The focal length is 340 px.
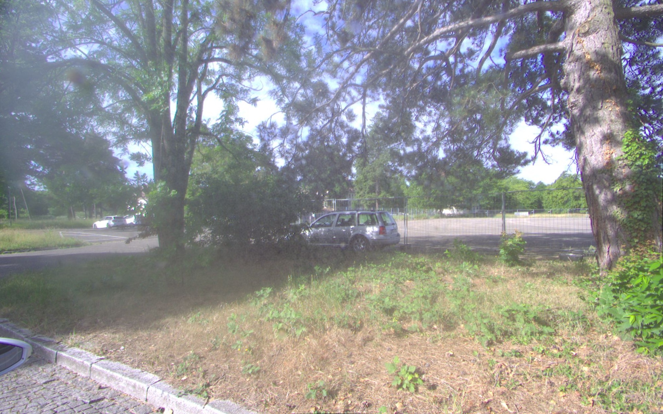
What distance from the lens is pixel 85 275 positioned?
6559 mm

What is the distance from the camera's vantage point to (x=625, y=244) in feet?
14.6

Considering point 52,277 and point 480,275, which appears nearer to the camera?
point 480,275

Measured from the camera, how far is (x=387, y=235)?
36.5ft

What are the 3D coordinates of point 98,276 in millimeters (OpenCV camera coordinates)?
(-4658, 1223, 6766)

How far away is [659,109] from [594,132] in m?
6.66

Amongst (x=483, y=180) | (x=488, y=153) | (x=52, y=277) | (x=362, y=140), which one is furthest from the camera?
(x=483, y=180)

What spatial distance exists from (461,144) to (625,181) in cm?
797

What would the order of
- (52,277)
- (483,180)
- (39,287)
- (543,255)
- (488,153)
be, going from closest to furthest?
(39,287) < (52,277) < (543,255) < (488,153) < (483,180)

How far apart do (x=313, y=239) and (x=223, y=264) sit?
2.63 metres

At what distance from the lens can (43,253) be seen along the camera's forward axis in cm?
1347

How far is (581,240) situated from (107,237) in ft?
88.1

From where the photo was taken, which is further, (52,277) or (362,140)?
(362,140)

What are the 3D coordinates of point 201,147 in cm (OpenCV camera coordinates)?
(-419, -203, 1086)

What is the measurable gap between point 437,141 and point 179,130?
8.55 meters

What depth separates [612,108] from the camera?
15.6ft

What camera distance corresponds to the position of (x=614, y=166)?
452 centimetres

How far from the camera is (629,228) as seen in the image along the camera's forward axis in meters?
4.41

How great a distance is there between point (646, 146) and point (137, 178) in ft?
24.0

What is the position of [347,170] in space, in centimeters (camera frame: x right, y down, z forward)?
(44, -113, 940)

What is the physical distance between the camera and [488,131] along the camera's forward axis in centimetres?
944

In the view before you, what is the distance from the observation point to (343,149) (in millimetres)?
9077

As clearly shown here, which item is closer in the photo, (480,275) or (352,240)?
(480,275)
